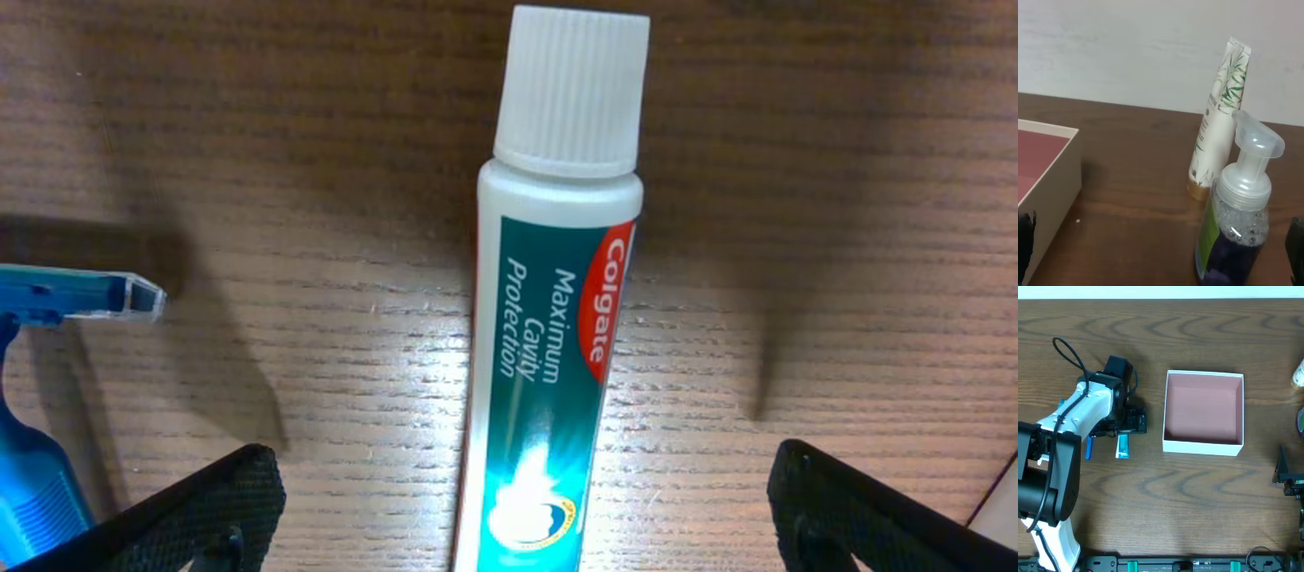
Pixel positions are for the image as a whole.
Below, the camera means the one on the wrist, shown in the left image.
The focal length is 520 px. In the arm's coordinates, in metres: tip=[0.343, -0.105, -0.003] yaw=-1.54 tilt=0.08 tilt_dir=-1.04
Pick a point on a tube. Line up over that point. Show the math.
Tube: at (548, 318)
Going straight down, the gripper lands at: (507, 469)
Offset right in the picture ≈ 0.004 m
Offset up in the picture ≈ 0.039 m
Picture right, in the arm's axes = (cos(yaw), sin(yaw)) = (cos(-1.54), sin(-1.54)) = (0.031, -1.000)
Picture up, in the arm's axes = (-sin(yaw), cos(yaw)) = (1.000, 0.031)
Move = offset right × picture right + offset up × picture up = 0.004 × (0.031, -1.000) + 0.039 × (1.000, 0.031) = (0.039, -0.003) m
Target = tip + move = (0.343, -0.105) + (0.039, -0.003) = (0.382, -0.108) m
Length of the move = √(0.039² + (-0.003)²) = 0.039 m
Lined up before moving (within 0.02 m)? 0.039 ≥ 0.02, so no
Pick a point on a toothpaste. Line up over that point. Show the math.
Toothpaste: at (546, 350)
Going straight down, the gripper lands at: (507, 469)
Offset right in the picture ≈ 0.004 m
Offset up in the picture ≈ 0.034 m
Picture right, in the arm's axes = (cos(yaw), sin(yaw)) = (cos(-1.54), sin(-1.54)) = (0.031, -1.000)
Picture up, in the arm's axes = (-sin(yaw), cos(yaw)) = (1.000, 0.031)
Move = offset right × picture right + offset up × picture up = 0.004 × (0.031, -1.000) + 0.034 × (1.000, 0.031) = (0.034, -0.003) m
Target = tip + move = (0.343, -0.105) + (0.034, -0.003) = (0.377, -0.108) m
Length of the move = √(0.034² + (-0.003)²) = 0.034 m
Lined up before moving (within 0.02 m)? 0.034 ≥ 0.02, so no
